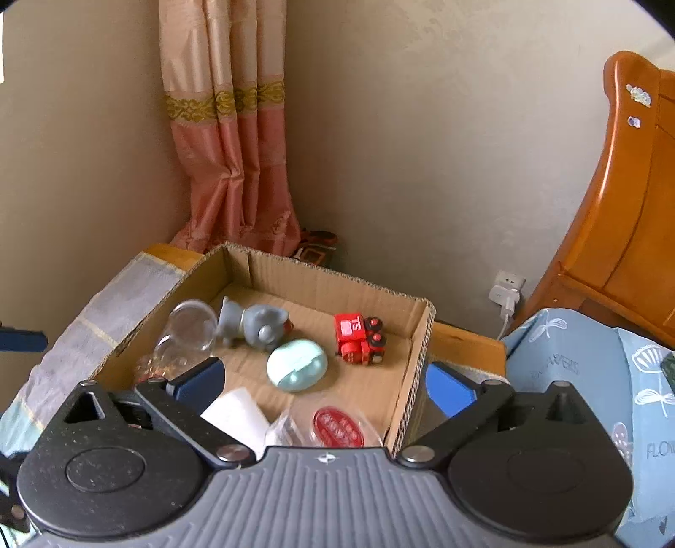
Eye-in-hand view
Query: Range to the cardboard box at (x=244, y=275)? No need to be exact.
Result: 38 centimeters, roughly.
Query: Estimate the red toy train at (x=362, y=343)'s real width, not how big it looks in the image. No need to be exact.
Result: roughly 5 centimeters
Query: how far away is the red round label at (x=336, y=428) from the camera in this shot
No need to be exact.
Result: Roughly 21 centimeters from the viewpoint.
Query: How far is the red toy train at (x=362, y=343) from me, looking through this camera? No need to be exact.
Result: Roughly 31 centimeters.
